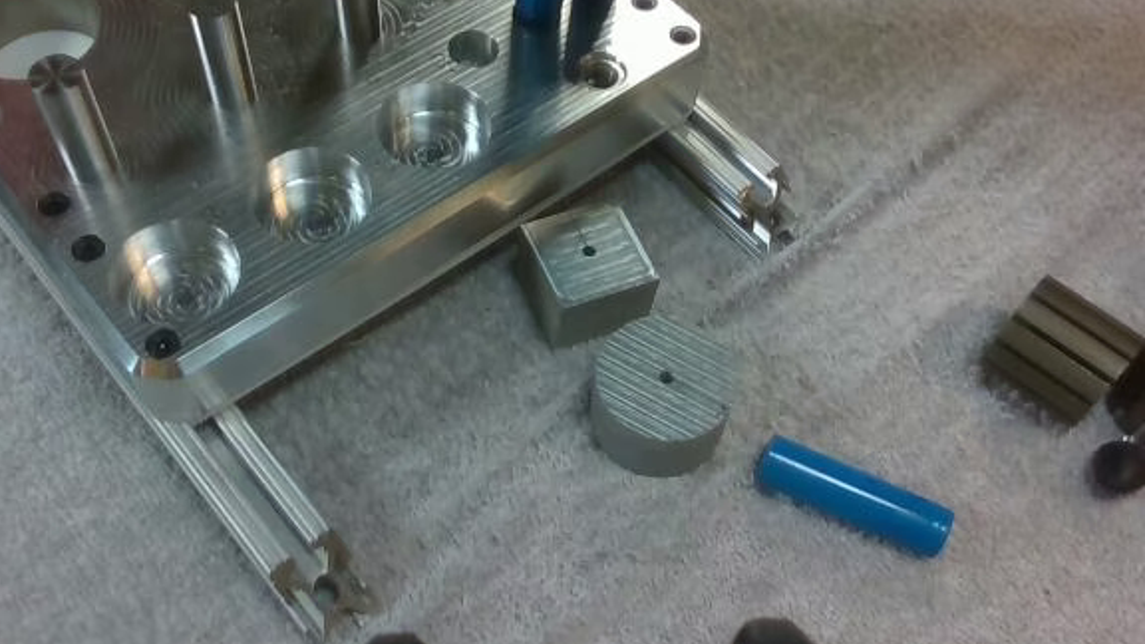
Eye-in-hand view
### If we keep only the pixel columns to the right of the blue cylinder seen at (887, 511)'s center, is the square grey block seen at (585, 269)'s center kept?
no

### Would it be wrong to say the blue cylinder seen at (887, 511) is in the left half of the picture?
yes

